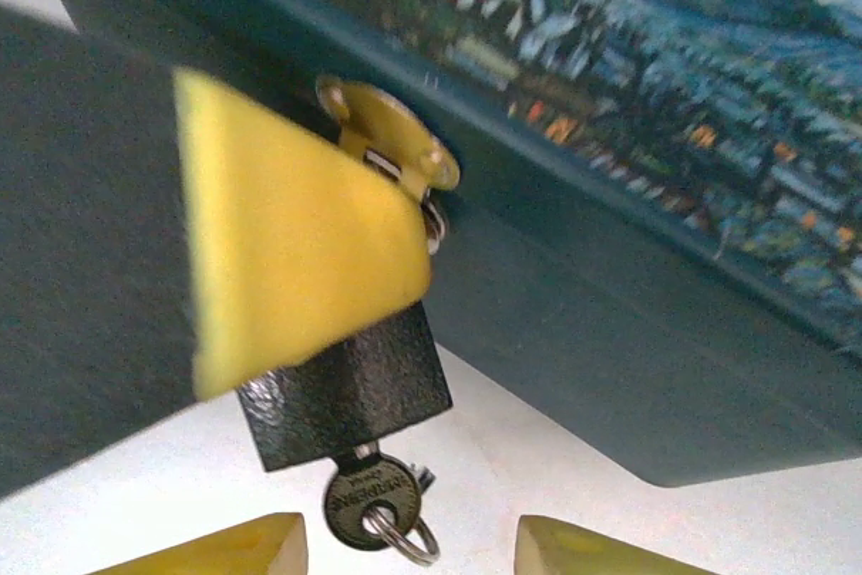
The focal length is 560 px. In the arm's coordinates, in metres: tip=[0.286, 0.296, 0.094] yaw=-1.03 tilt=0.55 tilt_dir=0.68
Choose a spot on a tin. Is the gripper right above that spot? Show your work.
Tin: pixel (664, 272)
Going straight down, the gripper lands at: (412, 541)
Error right in the picture ≈ 0.033 m
Error up in the picture ≈ 0.039 m
Picture right, in the arm's axes = (cos(yaw), sin(yaw)) = (cos(-1.03), sin(-1.03)) = (0.515, -0.857)
Picture up, in the arm's axes = (-sin(yaw), cos(yaw)) = (0.857, 0.515)
Move = error right × picture right + error up × picture up = 0.033 × (0.515, -0.857) + 0.039 × (0.857, 0.515) = (0.050, -0.008) m
New position = tip + move = (0.286, 0.296) + (0.050, -0.008) = (0.336, 0.288) m
Length of the move = √(0.050² + (-0.008)²) = 0.051 m
Lined up (within 0.02 m)? 0.051 ≥ 0.02, so no
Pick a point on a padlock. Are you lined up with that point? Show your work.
Padlock: pixel (350, 399)
Going straight down, the gripper lands at: (412, 541)
Error right in the picture ≈ -0.008 m
Error up in the picture ≈ 0.023 m
Picture right, in the arm's axes = (cos(yaw), sin(yaw)) = (cos(-1.03), sin(-1.03)) = (0.515, -0.857)
Picture up, in the arm's axes = (-sin(yaw), cos(yaw)) = (0.857, 0.515)
Move = error right × picture right + error up × picture up = -0.008 × (0.515, -0.857) + 0.023 × (0.857, 0.515) = (0.016, 0.019) m
New position = tip + move = (0.286, 0.296) + (0.016, 0.019) = (0.302, 0.315) m
Length of the move = √(0.016² + 0.019²) = 0.025 m
Lined up (within 0.02 m)? 0.025 ≥ 0.02, so no
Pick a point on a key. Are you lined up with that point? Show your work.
Key: pixel (371, 503)
Going straight down, the gripper lands at: (412, 541)
Error right in the picture ≈ -0.006 m
Error up in the picture ≈ 0.007 m
Picture right, in the arm's axes = (cos(yaw), sin(yaw)) = (cos(-1.03), sin(-1.03)) = (0.515, -0.857)
Picture up, in the arm's axes = (-sin(yaw), cos(yaw)) = (0.857, 0.515)
Move = error right × picture right + error up × picture up = -0.006 × (0.515, -0.857) + 0.007 × (0.857, 0.515) = (0.003, 0.009) m
New position = tip + move = (0.286, 0.296) + (0.003, 0.009) = (0.289, 0.305) m
Length of the move = √(0.003² + 0.009²) = 0.009 m
Lined up (within 0.02 m)? 0.009 < 0.02, so yes
